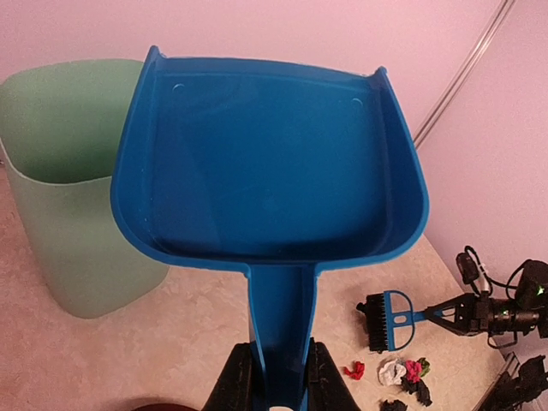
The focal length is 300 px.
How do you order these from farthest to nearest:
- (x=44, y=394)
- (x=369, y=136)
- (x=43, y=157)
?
1. (x=43, y=157)
2. (x=44, y=394)
3. (x=369, y=136)

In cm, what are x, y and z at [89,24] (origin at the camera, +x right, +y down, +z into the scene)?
(-28.5, -27.9, 34.5)

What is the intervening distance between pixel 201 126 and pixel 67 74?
0.928ft

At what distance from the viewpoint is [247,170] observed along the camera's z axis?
0.398 feet

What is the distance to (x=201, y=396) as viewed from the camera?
0.325 m

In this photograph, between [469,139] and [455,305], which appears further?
[469,139]

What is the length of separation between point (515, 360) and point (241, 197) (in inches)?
38.87

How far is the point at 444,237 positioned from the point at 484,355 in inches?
15.68

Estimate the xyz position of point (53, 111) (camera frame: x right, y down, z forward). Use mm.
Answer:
(-267, -114, 285)

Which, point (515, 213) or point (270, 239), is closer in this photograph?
point (270, 239)

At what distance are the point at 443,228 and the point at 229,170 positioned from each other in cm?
93.3

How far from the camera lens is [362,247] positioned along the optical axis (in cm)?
11.7

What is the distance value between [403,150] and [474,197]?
0.845m

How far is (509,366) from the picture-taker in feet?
1.902

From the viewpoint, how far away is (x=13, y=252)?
1.079ft

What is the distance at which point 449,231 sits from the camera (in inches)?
33.35

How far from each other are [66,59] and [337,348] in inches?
25.73

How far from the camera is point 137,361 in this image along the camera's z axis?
1.059 feet

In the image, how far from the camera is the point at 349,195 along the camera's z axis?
12.4cm

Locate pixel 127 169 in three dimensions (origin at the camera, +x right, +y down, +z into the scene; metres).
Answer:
(-0.052, -0.013, 0.097)

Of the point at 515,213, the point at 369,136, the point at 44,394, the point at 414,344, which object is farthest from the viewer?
the point at 515,213

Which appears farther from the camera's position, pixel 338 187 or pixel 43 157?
pixel 43 157

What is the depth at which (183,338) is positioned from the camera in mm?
375
